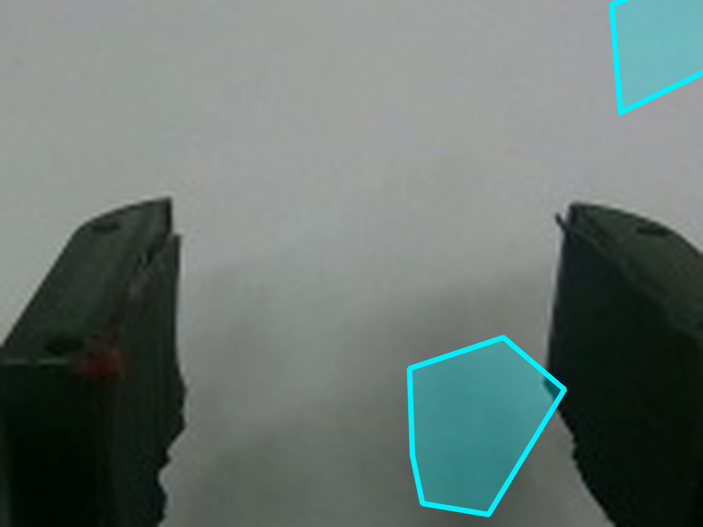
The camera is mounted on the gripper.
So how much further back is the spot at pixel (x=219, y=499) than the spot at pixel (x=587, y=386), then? 25 millimeters.
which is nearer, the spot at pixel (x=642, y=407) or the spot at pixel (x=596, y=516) The spot at pixel (x=642, y=407).
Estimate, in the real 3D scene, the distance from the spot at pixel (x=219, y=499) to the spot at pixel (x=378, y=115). 69 millimeters.
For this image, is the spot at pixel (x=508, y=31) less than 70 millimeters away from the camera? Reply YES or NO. NO.
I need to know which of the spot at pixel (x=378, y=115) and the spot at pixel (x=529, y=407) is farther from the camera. The spot at pixel (x=378, y=115).
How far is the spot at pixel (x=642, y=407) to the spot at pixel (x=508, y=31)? 96 millimeters.
